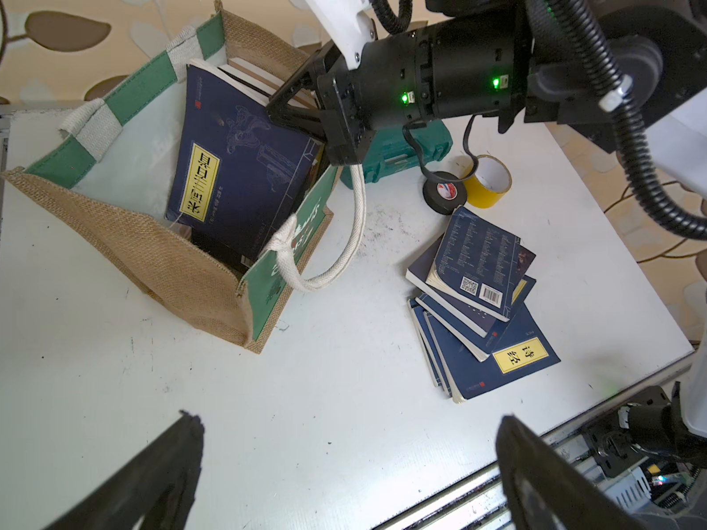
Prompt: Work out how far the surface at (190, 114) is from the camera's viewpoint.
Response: 30.8 cm.

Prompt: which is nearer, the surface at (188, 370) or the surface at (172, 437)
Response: The surface at (172, 437) is nearer.

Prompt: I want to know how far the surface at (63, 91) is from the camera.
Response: 50.7 cm, roughly.

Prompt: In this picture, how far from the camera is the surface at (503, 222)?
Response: That's 60.9 cm.

